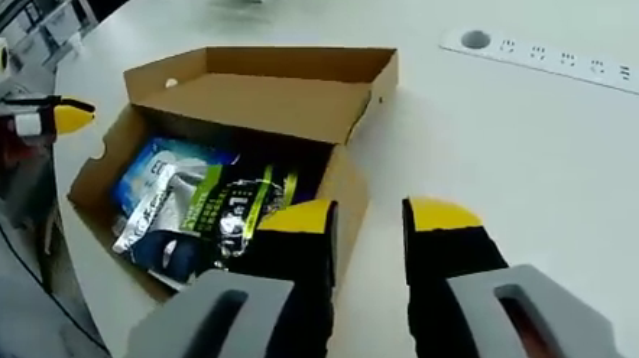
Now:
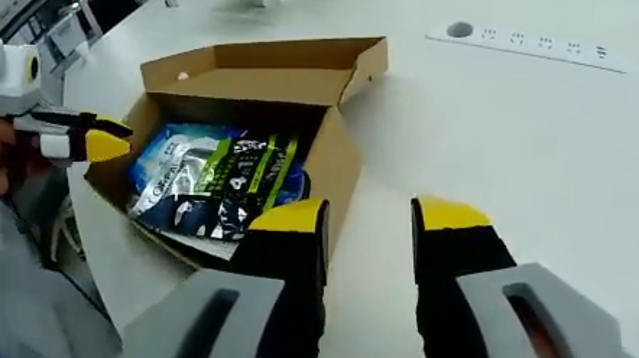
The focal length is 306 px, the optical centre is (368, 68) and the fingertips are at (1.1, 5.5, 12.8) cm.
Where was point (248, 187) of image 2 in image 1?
[242, 231]
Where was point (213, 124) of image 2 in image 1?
[202, 145]
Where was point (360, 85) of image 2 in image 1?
[370, 111]
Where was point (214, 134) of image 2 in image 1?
[204, 157]
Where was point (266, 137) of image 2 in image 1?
[261, 168]
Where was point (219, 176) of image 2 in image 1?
[208, 213]
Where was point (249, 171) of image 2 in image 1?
[242, 209]
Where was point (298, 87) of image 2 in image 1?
[298, 108]
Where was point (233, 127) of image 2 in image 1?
[224, 151]
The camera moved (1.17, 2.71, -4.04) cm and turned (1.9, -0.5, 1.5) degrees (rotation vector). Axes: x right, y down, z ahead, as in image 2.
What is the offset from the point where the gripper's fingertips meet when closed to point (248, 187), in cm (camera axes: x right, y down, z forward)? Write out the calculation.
In image 1: (242, 231)
Lens distortion: too large to triangulate
Depth by eye ≈ 21.5 cm
Right of the camera ≈ -9.5 cm
Down from the camera ≈ 9.5 cm
Offset = (right, down, depth) − fingertips = (-9.5, 9.5, 21.5) − (1.1, 5.5, 12.8) = (-10.6, 4.0, 8.7) cm
Between the fingers? no
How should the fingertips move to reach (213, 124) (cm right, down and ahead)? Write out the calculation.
In image 1: (202, 145)
Lens distortion: too large to triangulate
Depth by eye ≈ 31.5 cm
Right of the camera ≈ -17.9 cm
Down from the camera ≈ 6.5 cm
Offset = (right, down, depth) − fingertips = (-17.9, 6.5, 31.5) − (1.1, 5.5, 12.8) = (-19.0, 1.0, 18.7) cm
Between the fingers? no
